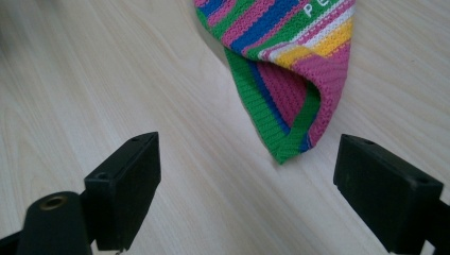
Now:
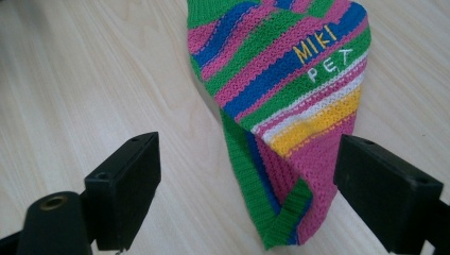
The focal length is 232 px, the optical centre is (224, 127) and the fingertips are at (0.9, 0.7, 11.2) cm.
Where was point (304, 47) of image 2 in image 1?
out of view
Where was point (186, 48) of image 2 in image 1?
[191, 6]
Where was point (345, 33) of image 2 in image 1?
out of view
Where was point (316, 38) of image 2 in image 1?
out of view
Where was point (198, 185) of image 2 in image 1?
[211, 119]
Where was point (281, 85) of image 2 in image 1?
[281, 24]
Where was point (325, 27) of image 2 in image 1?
out of view
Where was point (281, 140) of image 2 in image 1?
[286, 55]
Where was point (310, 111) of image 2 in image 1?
[309, 43]
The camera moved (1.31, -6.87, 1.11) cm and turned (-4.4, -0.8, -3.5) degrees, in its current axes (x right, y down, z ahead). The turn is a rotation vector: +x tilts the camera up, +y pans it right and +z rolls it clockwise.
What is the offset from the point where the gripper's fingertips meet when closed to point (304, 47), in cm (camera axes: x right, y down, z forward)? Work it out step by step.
In image 1: out of view, so can't triangulate
Estimated depth ≈ 17.1 cm
Right of the camera = (x − centre x) × depth / focal length = (304 − 224) × 17.1 / 232 = 5.9 cm
Down from the camera = (y − centre y) × depth / focal length = (47 − 127) × 17.1 / 232 = -5.9 cm
Offset = (right, down, depth) − fingertips = (5.9, -5.9, 17.1) − (0.9, 0.7, 11.2) = (5.0, -6.6, 5.9) cm
Between the fingers? no
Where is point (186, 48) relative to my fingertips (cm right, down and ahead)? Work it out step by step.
In image 1: (191, 6)
Lens distortion: small
With the camera's turn undone = (191, 6) rotated by (4.4, 0.8, 3.5) degrees = (201, -19)
Disparity in y = -19 − 48 = -67 px
Pixels from centre = -19 − 127 = -146 px
Depth = (focal length × move down − pixels from centre × move ahead) / disparity = (232 × (-6.87) − (-146) × 1.11) / (-67) = (-1593.84 − (-162.06)) / (-67) = -1431.78 / (-67) = 21.4 cm
Right of the camera = (x − centre x) × depth / focal length = (186 − 224) × 21.4 / 232 = -3.5 cm
Down from the camera = (y − centre y) × depth / focal length = (48 − 127) × 21.4 / 232 = -7.3 cm
Offset = (right, down, depth) − fingertips = (-3.5, -7.3, 21.4) − (0.9, 0.7, 11.2) = (-4.4, -8.0, 10.2) cm
Between the fingers? no
